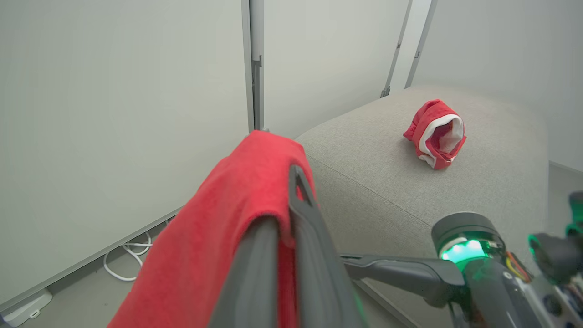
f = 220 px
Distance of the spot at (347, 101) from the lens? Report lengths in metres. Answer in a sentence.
From where the picture was taken, the spot at (347, 101) is about 1.224 meters away.
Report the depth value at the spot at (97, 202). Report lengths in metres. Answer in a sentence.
The camera's distance to the spot at (97, 202) comes out to 0.532 meters.
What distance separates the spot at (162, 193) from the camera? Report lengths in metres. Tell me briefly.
The depth at the spot at (162, 193) is 0.654 meters.
